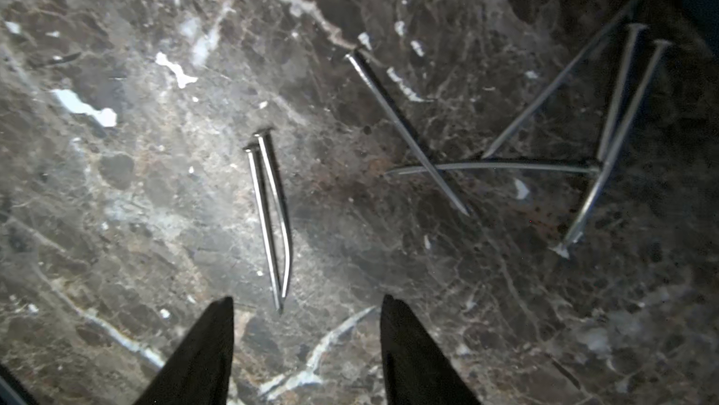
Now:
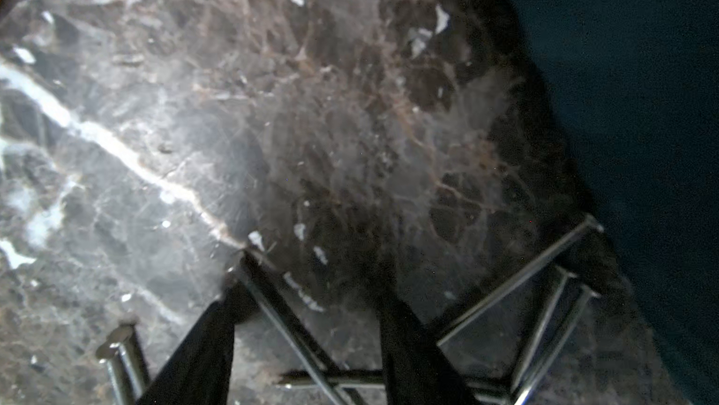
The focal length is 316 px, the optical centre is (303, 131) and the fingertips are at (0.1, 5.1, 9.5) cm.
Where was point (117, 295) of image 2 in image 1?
[256, 103]
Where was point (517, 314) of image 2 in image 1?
[596, 88]
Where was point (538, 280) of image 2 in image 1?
[611, 50]
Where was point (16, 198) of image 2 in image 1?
[186, 27]
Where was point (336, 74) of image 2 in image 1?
out of view
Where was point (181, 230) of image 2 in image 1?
[306, 39]
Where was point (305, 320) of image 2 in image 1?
[407, 111]
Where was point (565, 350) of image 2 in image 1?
[645, 117]
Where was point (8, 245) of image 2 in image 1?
[178, 67]
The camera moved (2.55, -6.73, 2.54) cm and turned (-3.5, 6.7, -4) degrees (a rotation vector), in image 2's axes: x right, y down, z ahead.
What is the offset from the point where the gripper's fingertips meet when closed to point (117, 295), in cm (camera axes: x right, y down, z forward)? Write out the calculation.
In image 1: (256, 103)
Lens distortion: small
With the camera's turn undone = (256, 103) rotated by (3.5, -6.7, 4) degrees = (220, 78)
Disparity in y = 78 − 295 = -217 px
Pixels from centre = 78 − 131 = -53 px
Depth = (focal length × move down − pixels from centre × move ahead) / disparity = (316 × (-6.73) − (-53) × 2.54) / (-217) = (-2126.68 − (-134.62)) / (-217) = -1992.06 / (-217) = 9.2 cm
Right of the camera ≈ -5.4 cm
Down from the camera ≈ 4.5 cm
Offset = (right, down, depth) − fingertips = (-5.4, 4.5, 9.2) − (0.1, 5.1, 9.5) = (-5.5, -0.6, -0.3) cm
Between the fingers? no
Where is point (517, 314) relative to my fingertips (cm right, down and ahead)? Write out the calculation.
In image 1: (596, 88)
Lens distortion: small
With the camera's turn undone = (596, 88) rotated by (3.5, -6.7, 4) degrees = (538, 91)
Disparity in y = 91 − 314 = -223 px
Pixels from centre = 91 − 131 = -40 px
Depth = (focal length × move down − pixels from centre × move ahead) / disparity = (316 × (-6.73) − (-40) × 2.54) / (-223) = (-2126.68 − (-101.6)) / (-223) = -2025.08 / (-223) = 9.1 cm
Right of the camera ≈ 6.2 cm
Down from the camera ≈ 4.9 cm
Offset = (right, down, depth) − fingertips = (6.2, 4.9, 9.1) − (0.1, 5.1, 9.5) = (6.1, -0.2, -0.4) cm
Between the fingers? no
